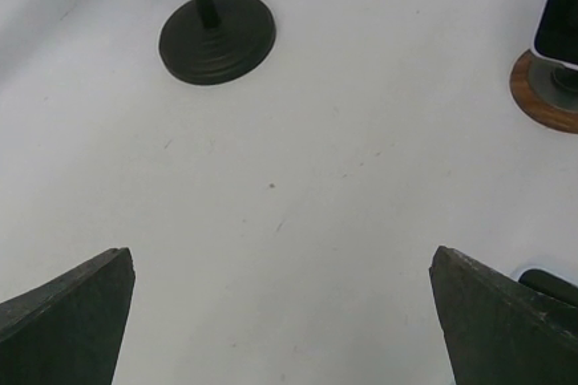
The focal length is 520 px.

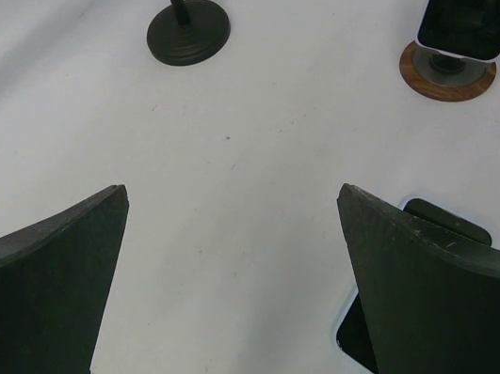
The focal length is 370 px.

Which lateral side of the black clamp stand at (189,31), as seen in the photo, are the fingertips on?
right
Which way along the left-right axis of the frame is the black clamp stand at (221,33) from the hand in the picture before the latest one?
left
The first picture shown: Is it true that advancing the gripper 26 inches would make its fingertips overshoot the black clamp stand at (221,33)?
yes
